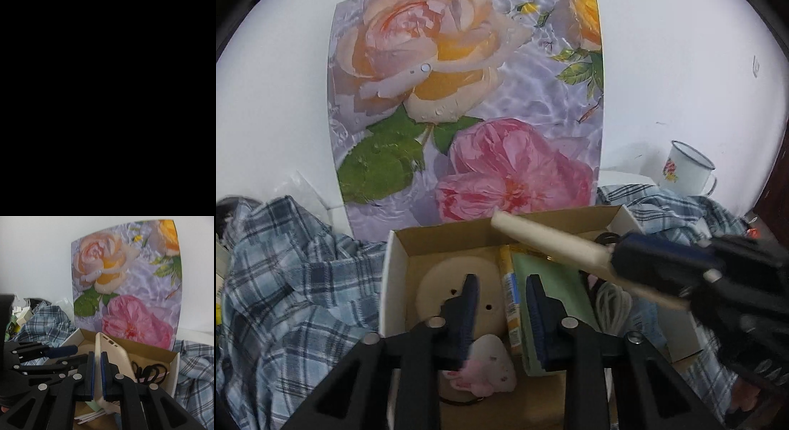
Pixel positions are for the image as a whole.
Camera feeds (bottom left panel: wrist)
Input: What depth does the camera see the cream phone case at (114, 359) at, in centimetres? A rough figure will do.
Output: 18 centimetres
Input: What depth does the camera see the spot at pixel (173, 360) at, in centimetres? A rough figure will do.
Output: 18 centimetres
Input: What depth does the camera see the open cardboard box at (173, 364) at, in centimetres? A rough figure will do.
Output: 17 centimetres
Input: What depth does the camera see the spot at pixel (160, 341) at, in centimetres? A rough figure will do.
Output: 22 centimetres
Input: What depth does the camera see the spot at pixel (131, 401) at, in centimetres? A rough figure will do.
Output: 5 centimetres
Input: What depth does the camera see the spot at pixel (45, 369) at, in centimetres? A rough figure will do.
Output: 10 centimetres
